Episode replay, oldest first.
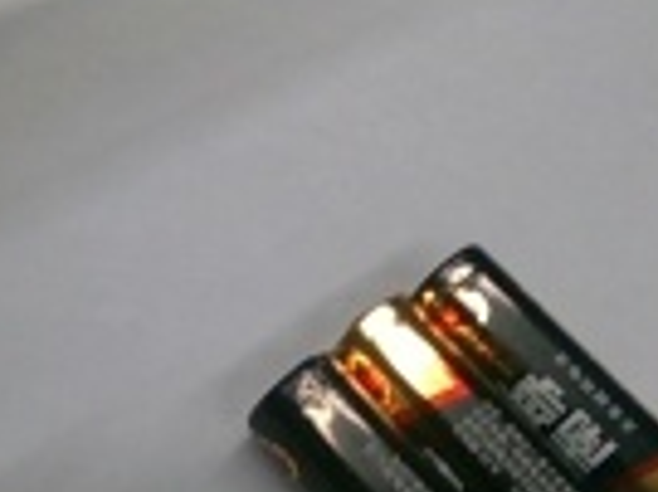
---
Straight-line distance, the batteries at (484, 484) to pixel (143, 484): 4 centimeters.
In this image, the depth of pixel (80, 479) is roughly 13 centimeters.
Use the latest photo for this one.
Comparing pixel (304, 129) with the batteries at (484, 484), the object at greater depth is pixel (304, 129).
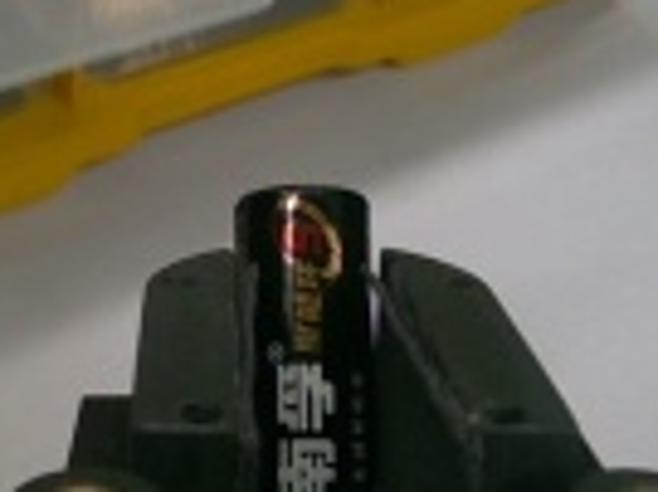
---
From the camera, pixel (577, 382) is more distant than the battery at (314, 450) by 22 centimeters.
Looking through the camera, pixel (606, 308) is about 34 centimeters away.
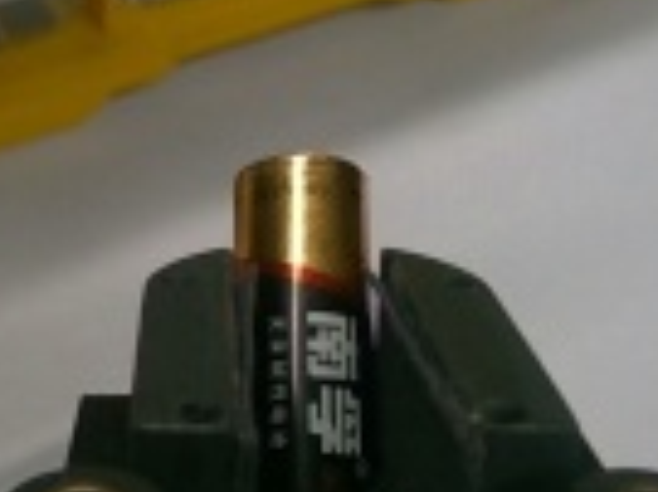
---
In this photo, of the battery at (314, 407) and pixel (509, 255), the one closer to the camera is the battery at (314, 407).
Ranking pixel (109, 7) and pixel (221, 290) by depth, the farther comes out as pixel (109, 7).
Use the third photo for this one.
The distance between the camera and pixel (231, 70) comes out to 34 centimeters.
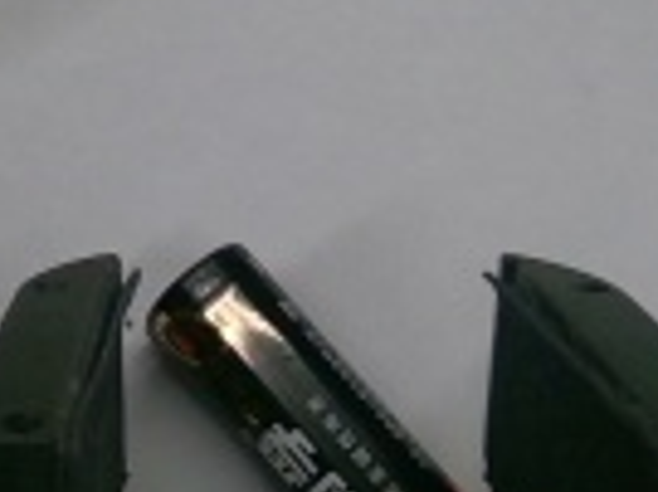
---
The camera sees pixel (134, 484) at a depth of 11 centimeters.
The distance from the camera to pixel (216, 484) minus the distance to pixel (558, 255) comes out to -2 centimeters.
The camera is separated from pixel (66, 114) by 13 centimeters.
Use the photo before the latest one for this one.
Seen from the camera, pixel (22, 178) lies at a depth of 29 centimeters.
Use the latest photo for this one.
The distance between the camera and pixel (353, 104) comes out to 14 centimeters.
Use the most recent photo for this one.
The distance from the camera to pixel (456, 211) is 14 centimeters.
